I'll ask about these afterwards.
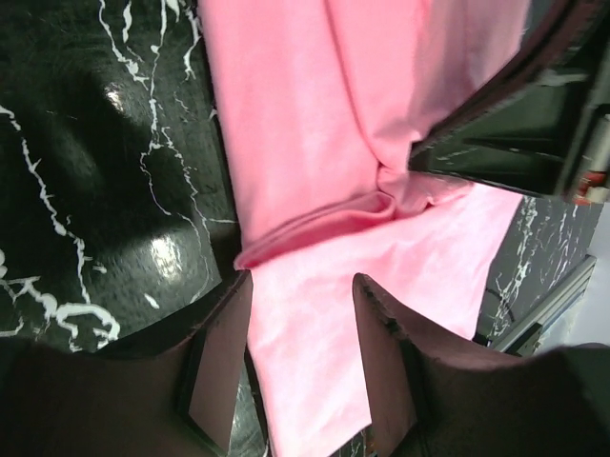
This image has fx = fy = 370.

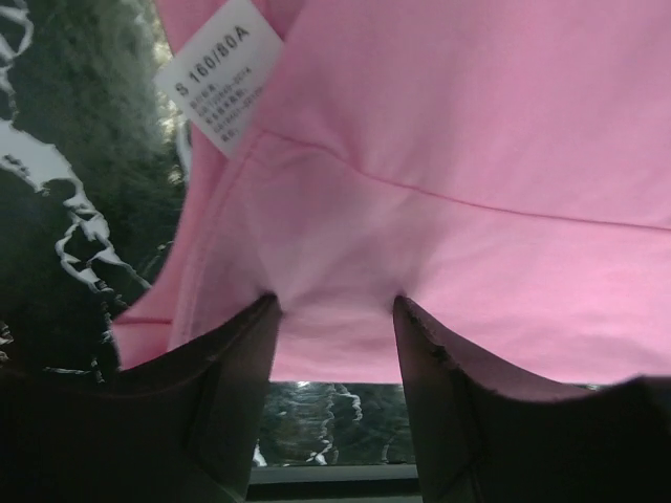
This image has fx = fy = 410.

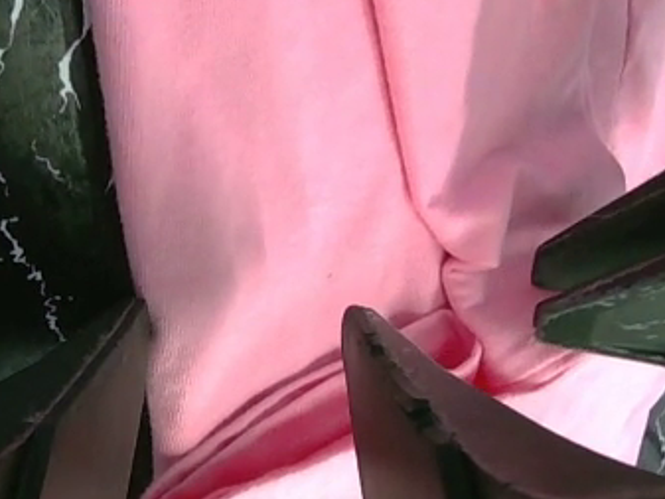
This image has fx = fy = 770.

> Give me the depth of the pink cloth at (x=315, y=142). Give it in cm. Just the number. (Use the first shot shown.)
18.2
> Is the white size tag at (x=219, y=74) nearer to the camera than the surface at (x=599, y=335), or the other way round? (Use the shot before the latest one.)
white size tag at (x=219, y=74)
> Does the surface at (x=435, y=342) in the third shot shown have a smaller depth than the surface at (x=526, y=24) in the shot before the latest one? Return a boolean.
False
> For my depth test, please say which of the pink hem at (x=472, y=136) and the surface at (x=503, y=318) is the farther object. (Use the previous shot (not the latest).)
surface at (x=503, y=318)
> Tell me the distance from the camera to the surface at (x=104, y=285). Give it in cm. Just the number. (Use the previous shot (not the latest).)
13.9
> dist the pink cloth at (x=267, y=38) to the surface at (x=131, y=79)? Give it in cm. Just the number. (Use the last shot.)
2.9
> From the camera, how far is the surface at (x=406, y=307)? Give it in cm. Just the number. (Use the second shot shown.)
13.6
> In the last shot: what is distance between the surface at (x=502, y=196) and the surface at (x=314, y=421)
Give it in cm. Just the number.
7.1
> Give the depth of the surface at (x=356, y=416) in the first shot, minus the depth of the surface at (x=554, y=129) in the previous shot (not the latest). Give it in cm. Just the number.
17.5
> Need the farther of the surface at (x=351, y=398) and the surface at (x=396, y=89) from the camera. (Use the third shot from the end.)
surface at (x=351, y=398)
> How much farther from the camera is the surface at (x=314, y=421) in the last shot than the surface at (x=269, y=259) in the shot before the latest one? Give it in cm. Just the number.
4.9
